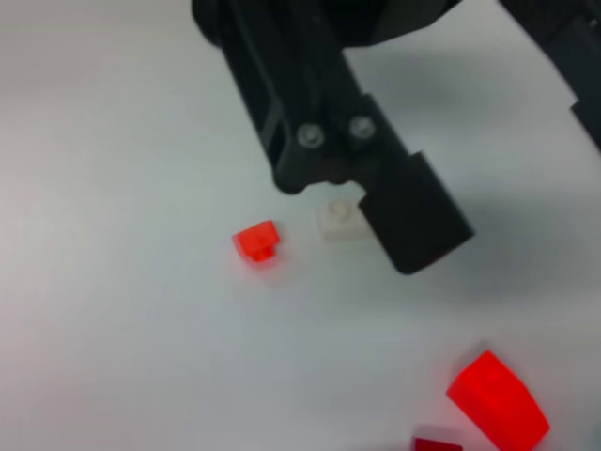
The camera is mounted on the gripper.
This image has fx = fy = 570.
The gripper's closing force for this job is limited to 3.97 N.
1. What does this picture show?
A black robot gripper hangs over a white surface with a small pale studded block and several red pieces on it.
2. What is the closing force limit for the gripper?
3.97 N
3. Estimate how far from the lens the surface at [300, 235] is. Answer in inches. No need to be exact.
approximately 9 inches
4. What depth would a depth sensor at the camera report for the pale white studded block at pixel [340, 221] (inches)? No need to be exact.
approximately 10 inches
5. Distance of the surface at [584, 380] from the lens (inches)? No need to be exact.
approximately 8 inches
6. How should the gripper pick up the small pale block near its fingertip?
Lower the open fingers around its opposite sides and close gently so it doesn't slip or get knocked away.
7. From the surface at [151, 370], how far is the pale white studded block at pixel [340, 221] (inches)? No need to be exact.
approximately 4 inches
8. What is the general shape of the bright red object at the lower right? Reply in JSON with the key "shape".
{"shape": "block"}
